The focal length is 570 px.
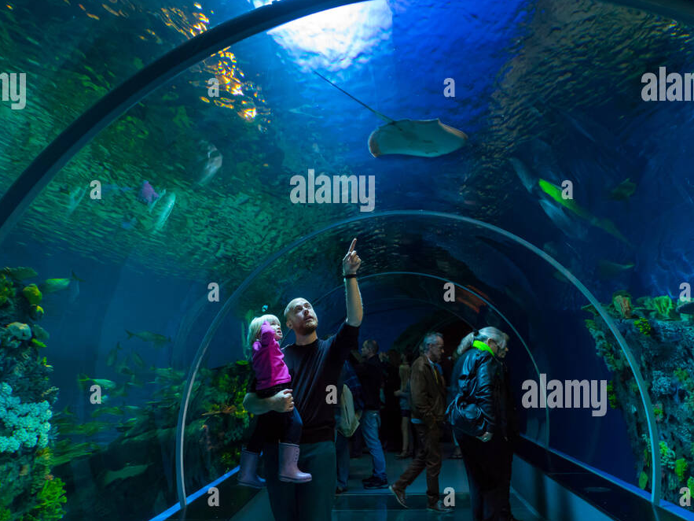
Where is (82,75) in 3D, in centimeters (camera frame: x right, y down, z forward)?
(-216, -150, 452)

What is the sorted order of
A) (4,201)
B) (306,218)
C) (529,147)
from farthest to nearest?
(306,218) > (529,147) > (4,201)

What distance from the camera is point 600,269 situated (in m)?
7.71

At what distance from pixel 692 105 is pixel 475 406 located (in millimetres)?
3321

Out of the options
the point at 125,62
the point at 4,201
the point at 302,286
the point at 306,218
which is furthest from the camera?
the point at 302,286

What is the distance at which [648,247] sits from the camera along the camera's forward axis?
6.66m

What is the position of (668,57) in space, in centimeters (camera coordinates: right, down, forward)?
(273, -173, 484)

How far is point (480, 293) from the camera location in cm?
1363

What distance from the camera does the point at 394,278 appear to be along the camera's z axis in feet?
49.7

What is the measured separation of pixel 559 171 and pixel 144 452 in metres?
6.13

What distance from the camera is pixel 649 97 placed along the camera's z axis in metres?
5.18

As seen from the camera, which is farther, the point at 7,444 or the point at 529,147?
the point at 529,147

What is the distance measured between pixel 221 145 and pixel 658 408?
20.5ft

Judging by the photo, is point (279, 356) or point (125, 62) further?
point (125, 62)

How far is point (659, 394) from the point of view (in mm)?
7356

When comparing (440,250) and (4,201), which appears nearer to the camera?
(4,201)

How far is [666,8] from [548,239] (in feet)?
17.1

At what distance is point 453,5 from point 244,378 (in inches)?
299

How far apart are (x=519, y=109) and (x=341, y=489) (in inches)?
255

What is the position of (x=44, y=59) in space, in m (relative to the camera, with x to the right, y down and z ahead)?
(-2.35, -1.56, 4.30)

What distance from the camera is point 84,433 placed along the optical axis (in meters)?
6.22

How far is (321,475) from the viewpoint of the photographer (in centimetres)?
353

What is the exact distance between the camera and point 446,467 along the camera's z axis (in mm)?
12225
